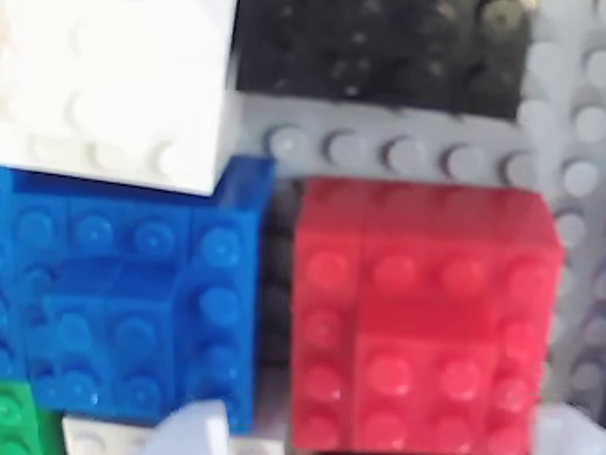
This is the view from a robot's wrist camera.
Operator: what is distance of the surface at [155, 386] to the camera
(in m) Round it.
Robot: The depth is 0.11 meters.
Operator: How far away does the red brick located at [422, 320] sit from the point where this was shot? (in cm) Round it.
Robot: Its depth is about 11 centimeters.
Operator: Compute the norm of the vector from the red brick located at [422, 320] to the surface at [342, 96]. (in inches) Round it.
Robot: Roughly 1 inch.
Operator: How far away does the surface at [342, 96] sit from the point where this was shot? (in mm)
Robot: The camera is 103 millimeters from the surface at [342, 96].
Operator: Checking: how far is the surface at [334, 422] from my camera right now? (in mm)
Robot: Estimated at 121 millimeters.
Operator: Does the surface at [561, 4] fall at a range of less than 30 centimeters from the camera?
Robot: Yep.
